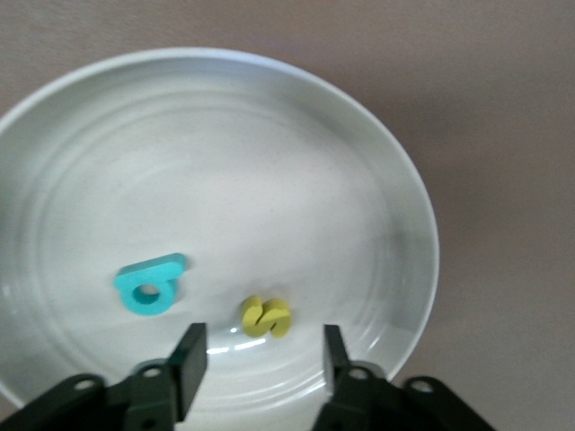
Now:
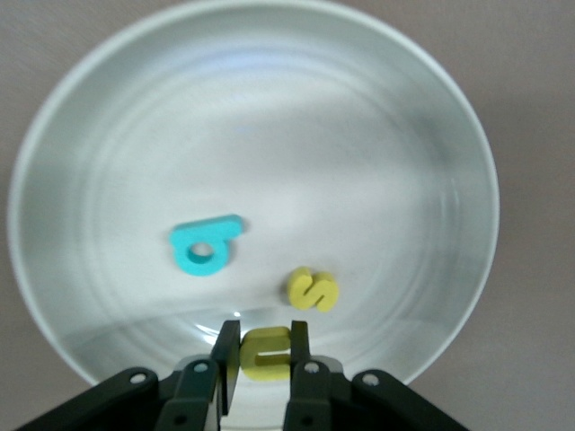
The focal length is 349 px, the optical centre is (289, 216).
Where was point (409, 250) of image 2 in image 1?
[359, 272]
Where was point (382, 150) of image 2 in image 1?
[315, 177]
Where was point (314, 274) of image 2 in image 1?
[264, 303]
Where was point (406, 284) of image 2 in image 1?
[360, 305]
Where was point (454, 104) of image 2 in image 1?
[371, 131]
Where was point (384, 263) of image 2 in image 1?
[335, 286]
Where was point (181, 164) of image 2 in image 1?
[117, 210]
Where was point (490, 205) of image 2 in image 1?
[426, 224]
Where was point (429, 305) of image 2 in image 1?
[384, 325]
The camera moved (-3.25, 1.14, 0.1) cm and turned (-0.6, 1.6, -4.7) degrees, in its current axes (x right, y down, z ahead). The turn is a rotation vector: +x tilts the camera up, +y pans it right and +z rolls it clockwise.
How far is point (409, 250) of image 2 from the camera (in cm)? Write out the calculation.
In image 1: (359, 272)
Lens distortion: small
Corrected for the turn = (359, 272) rotated by (0.6, -1.6, 4.7) degrees = (344, 273)
Disparity in x = 344 − 409 = -65 px
Pixels from centre = 344 − 289 = 55 px
Depth = (focal length × move right − pixels from centre × move ahead) / disparity = (349 × (-3.25) − 55 × 0.1) / (-65) = (-1134.25 − 5.5) / (-65) = -1139.75 / (-65) = 17.5 cm
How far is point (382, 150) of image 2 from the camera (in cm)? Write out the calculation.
In image 1: (315, 177)
Lens distortion: small
Corrected for the turn = (315, 177) rotated by (0.6, -1.6, 4.7) degrees = (309, 175)
Disparity in x = 309 − 382 = -73 px
Pixels from centre = 309 − 289 = 20 px
Depth = (focal length × move right − pixels from centre × move ahead) / disparity = (349 × (-3.25) − 20 × 0.1) / (-73) = (-1134.25 − 2) / (-73) = -1136.25 / (-73) = 15.6 cm
